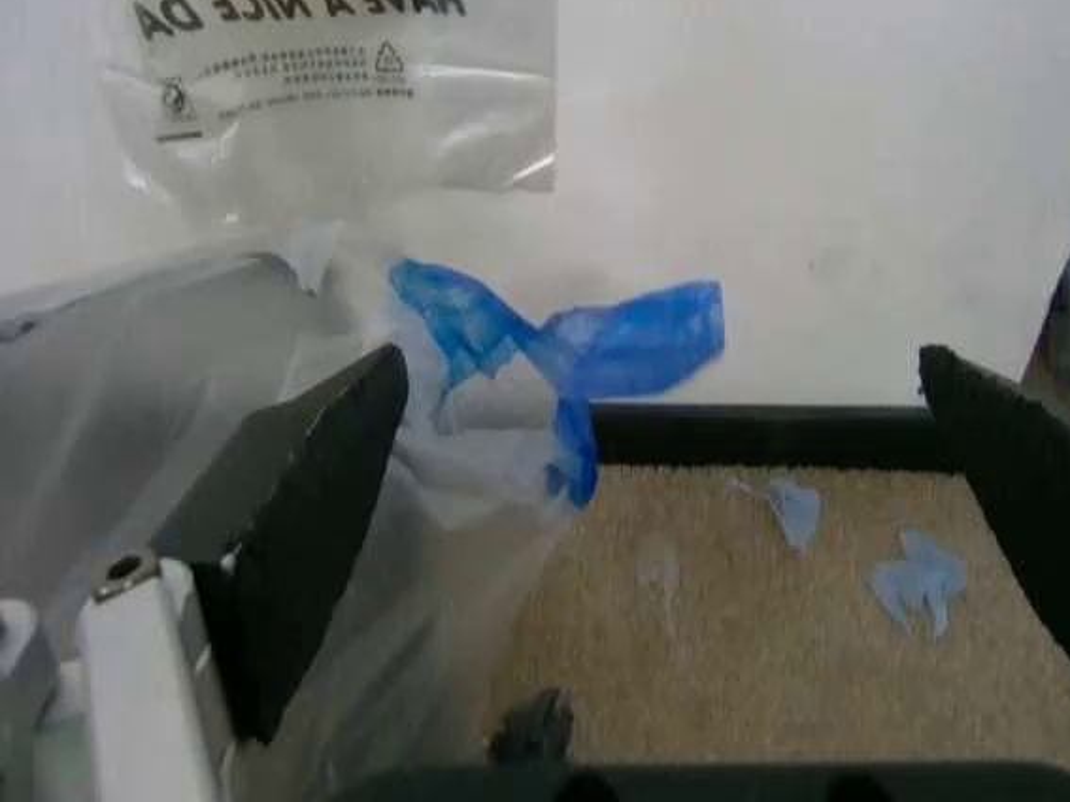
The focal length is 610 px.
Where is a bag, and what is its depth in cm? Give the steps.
Pixel: (321, 57)
Edge pixels: (106, 61), (553, 61)
Size in the image = 553 - 106 = 447 px
Actual size ≈ 27.2 cm
Distance = focal length * actual size / size in the image = 610 * 27.2 / 447 = 37.1 cm
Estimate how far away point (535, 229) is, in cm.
44.6
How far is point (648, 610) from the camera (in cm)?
46.0
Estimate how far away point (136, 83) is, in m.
0.358
